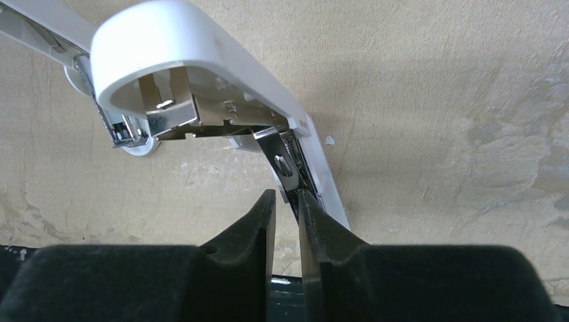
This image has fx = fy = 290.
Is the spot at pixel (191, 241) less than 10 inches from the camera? yes
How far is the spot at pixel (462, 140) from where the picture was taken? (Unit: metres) 0.154 metres.
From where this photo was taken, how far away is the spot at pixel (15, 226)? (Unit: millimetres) Roughly 234 millimetres from the viewpoint.
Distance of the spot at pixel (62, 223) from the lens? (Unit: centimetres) The camera is 22.4 centimetres from the spot at pixel (62, 223).
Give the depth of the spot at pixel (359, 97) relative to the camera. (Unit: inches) Depth: 6.2 inches.
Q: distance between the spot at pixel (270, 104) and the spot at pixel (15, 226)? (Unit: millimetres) Looks like 269 millimetres.
